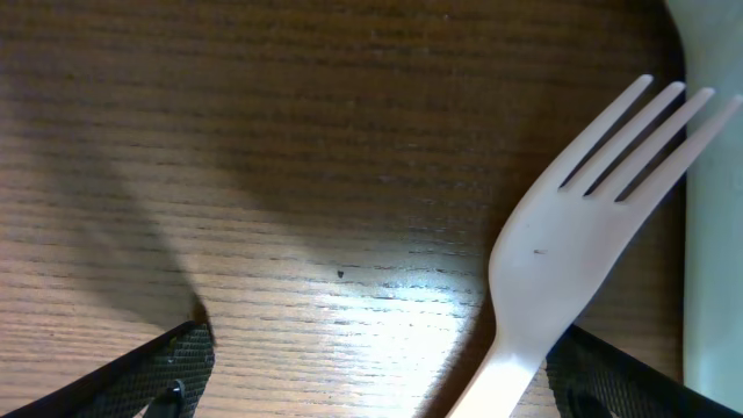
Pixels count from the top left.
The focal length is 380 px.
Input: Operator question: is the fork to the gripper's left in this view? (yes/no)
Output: No.
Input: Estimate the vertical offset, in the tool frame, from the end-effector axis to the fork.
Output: 3.4 centimeters up in the wrist view.
